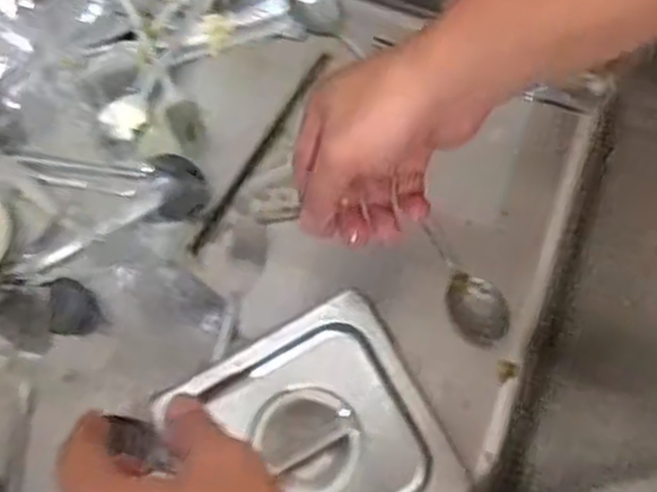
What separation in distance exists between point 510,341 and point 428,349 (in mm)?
61

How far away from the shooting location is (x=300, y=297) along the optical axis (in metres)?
0.637

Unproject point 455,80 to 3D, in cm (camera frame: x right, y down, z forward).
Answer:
(6.0, -7.8, 39.7)

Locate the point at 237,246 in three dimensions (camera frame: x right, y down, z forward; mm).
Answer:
(-69, 0, 640)

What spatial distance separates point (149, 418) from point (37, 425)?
0.265 feet

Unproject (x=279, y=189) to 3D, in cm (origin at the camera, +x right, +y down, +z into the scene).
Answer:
(-3.8, -4.4, 65.1)

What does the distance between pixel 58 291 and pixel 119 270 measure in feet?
0.154

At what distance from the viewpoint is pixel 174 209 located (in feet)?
2.095

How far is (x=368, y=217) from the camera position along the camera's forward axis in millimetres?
504

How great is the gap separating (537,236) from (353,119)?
0.276 m

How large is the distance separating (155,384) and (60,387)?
0.225 ft

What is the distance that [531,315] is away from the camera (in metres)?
0.642

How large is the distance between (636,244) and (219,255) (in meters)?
0.321

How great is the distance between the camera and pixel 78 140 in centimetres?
65.7

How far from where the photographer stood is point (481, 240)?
65.1 centimetres

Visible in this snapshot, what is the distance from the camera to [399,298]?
0.644 metres

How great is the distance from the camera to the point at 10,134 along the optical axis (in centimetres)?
65.0

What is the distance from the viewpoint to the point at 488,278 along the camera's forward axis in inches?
25.48
